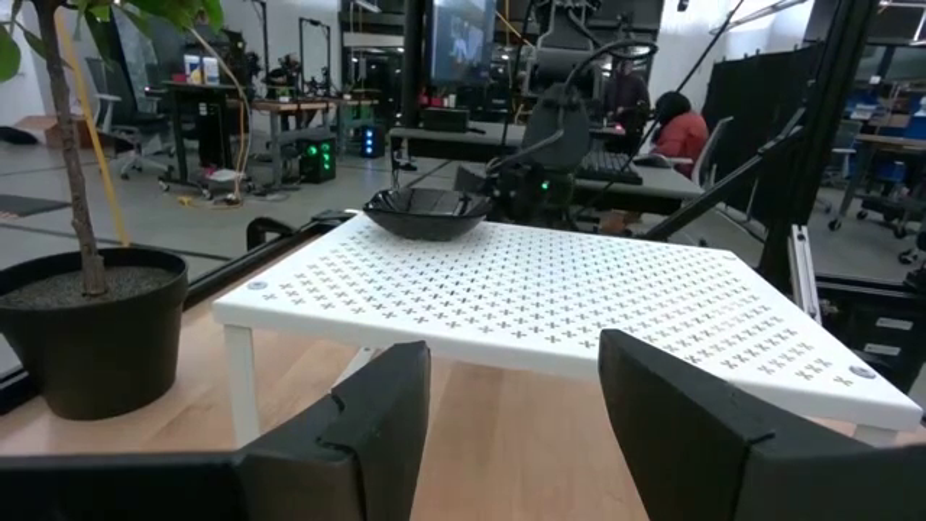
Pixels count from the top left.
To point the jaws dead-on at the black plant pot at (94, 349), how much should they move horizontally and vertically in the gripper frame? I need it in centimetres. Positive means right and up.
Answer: -26.3, -10.6
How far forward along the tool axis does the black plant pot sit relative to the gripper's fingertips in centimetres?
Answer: 17.8
